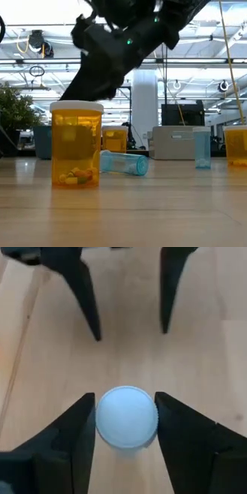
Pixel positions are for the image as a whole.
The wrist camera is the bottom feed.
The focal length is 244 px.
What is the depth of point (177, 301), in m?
0.242
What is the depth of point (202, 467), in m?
0.064
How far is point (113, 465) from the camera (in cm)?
18.0
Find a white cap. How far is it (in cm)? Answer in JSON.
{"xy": [125, 418], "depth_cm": 9.8}
